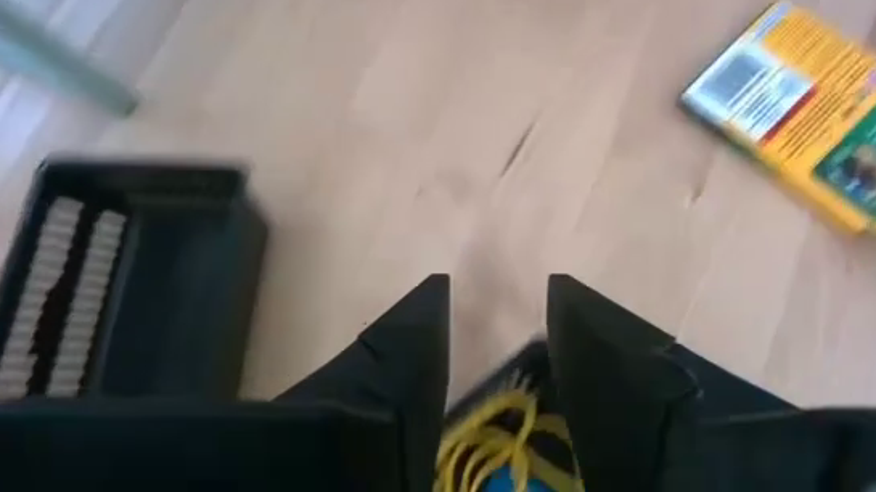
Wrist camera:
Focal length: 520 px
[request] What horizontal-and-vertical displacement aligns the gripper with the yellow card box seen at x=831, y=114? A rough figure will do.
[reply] right: 16 cm, up: 1 cm
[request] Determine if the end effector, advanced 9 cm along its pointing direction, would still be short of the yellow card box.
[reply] yep
